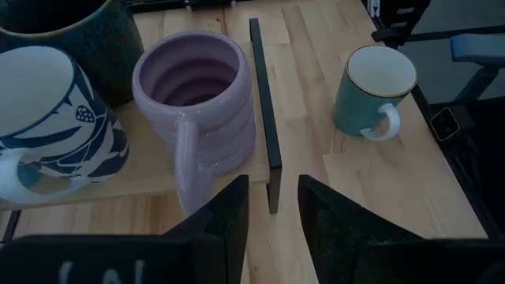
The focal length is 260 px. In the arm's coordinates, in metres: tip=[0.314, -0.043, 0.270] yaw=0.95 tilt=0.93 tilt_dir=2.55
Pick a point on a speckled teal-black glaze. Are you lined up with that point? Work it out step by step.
Speckled teal-black glaze: at (75, 39)
Going straight down, the gripper lands at: (272, 271)
Offset right in the picture: about -0.151 m
Offset up in the picture: about 0.134 m
Picture right, in the arm's axes = (cos(yaw), sin(yaw)) = (cos(0.95), sin(0.95)) = (0.582, 0.813)
Picture up, in the arm's axes = (-sin(yaw), cos(yaw)) = (-0.813, 0.582)
Move = offset right * picture right + offset up * picture up = -0.151 * (0.582, 0.813) + 0.134 * (-0.813, 0.582) = (-0.197, -0.045) m
Target = tip + move = (0.314, -0.043) + (-0.197, -0.045) = (0.117, -0.088) m
Distance to move = sqrt((-0.197)^2 + (-0.045)^2) = 0.202 m
Lined up (within 0.02 m)? 0.202 >= 0.02, so no
